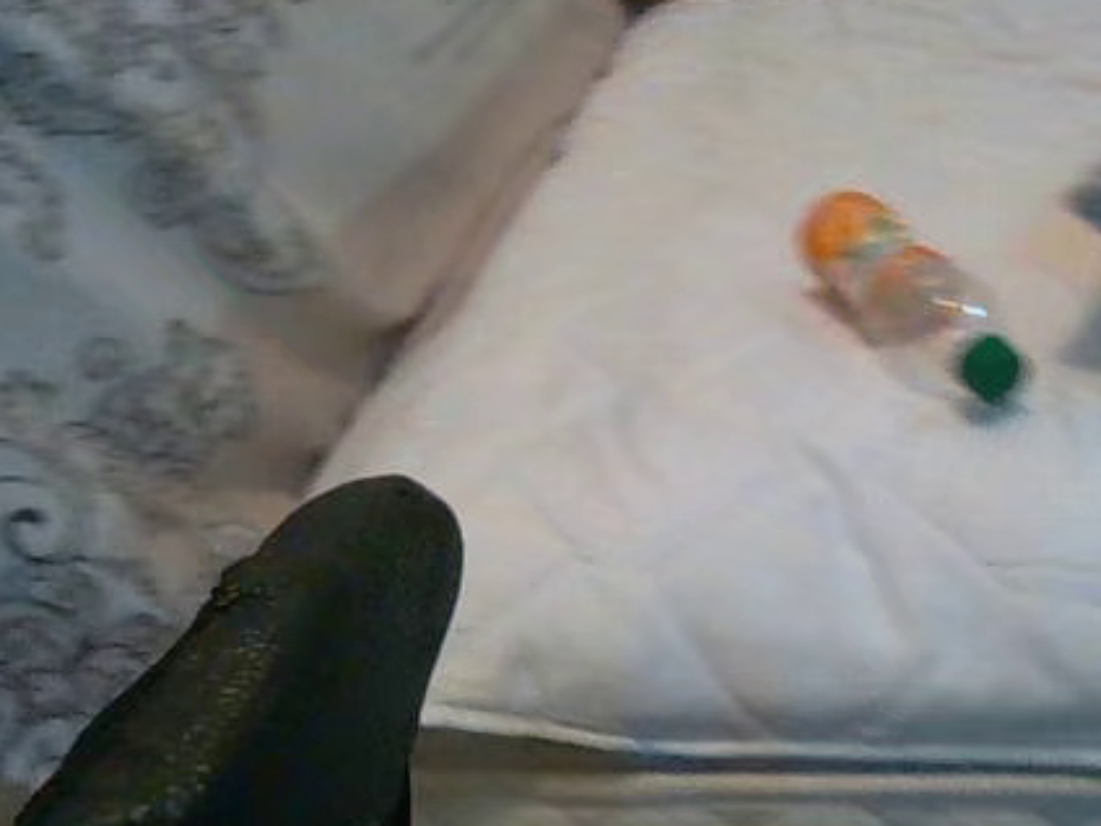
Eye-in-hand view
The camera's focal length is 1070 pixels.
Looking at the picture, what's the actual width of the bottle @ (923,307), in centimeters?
~5.7 centimeters
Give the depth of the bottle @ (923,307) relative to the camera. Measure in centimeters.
~54.0 centimeters
